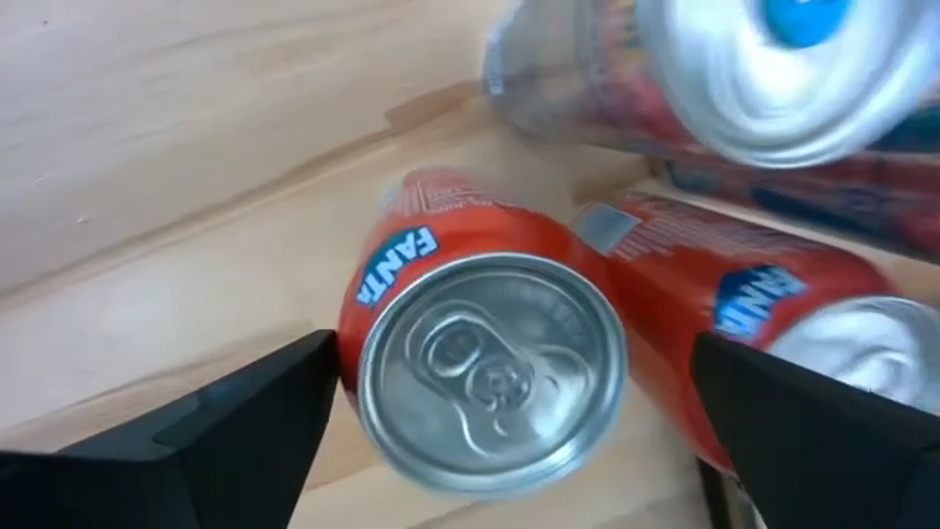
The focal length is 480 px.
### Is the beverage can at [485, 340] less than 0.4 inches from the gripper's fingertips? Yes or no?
no

